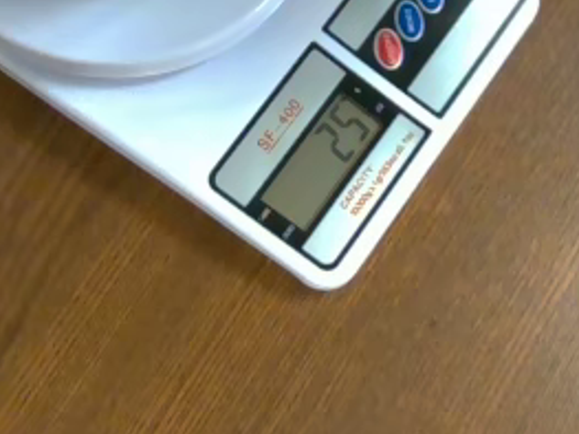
> Is the scale at (278,69) located up or down from the display, as seen in the picture?
up
> Quick check: is the display less than 5 cm wide? Return a boolean.
true
